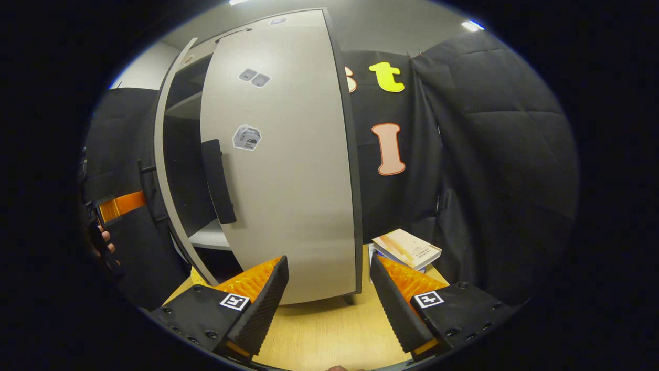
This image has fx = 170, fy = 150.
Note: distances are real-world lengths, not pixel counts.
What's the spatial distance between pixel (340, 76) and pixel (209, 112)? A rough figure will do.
0.24 m
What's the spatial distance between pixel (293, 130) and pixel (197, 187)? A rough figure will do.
0.45 m
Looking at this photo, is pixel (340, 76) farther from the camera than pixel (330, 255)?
No
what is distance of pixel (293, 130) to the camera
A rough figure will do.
0.25 m
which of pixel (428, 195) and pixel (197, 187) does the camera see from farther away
Pixel (428, 195)
